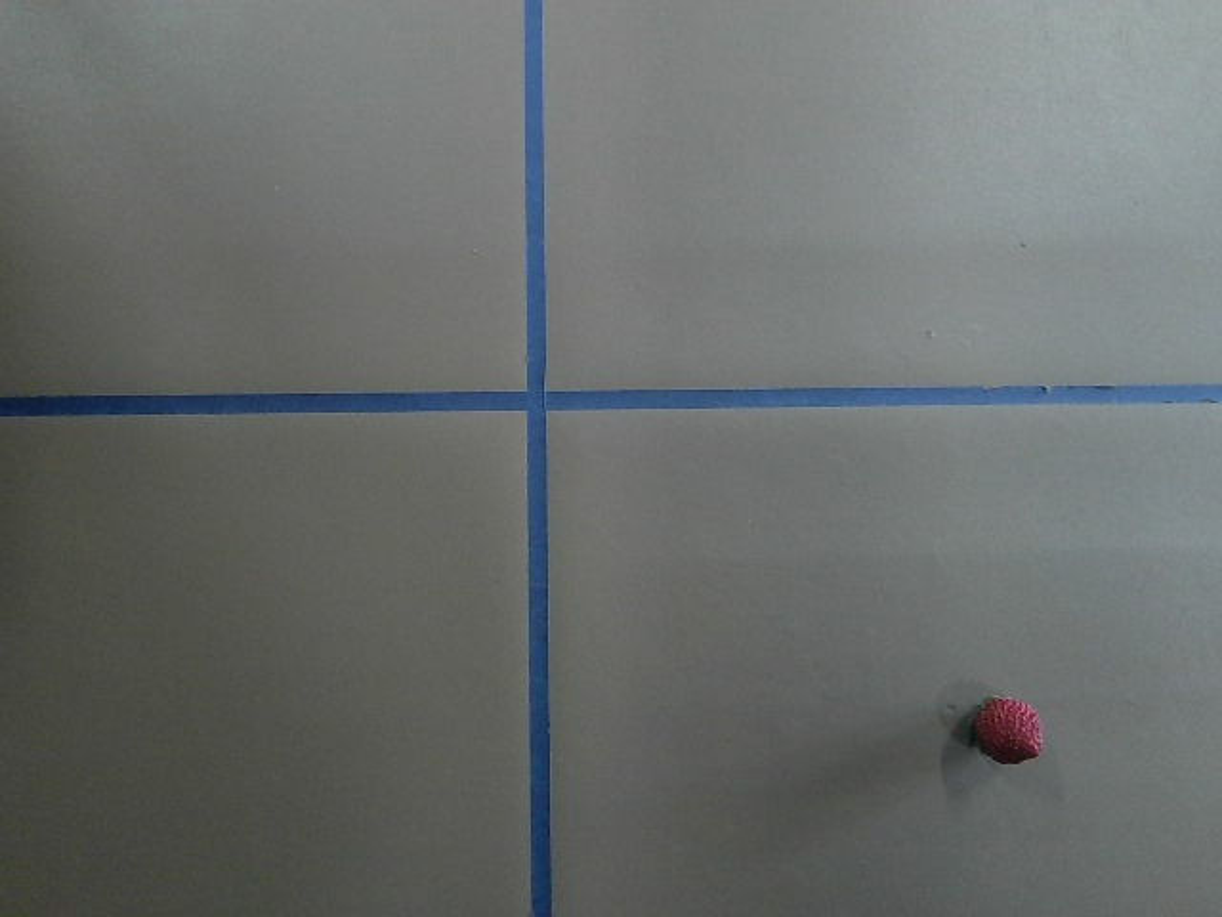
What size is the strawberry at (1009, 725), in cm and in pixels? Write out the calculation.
Physical size: about 3.0 cm
Edges: (1009, 698), (1009, 763)
Size in the image = 763 - 698 = 65 px
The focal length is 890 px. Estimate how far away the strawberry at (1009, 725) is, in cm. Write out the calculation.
Distance from the camera = focal length * physical size / size in the image = 890 * 3.0 / 65 = 41.1 cm
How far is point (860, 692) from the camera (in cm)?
44.6
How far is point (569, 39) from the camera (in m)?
0.475
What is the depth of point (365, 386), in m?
0.453
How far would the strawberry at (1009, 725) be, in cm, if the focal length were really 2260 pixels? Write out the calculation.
Distance from the camera = focal length * physical size / size in the image = 2260 * 3.0 / 65 = 104.3 cm
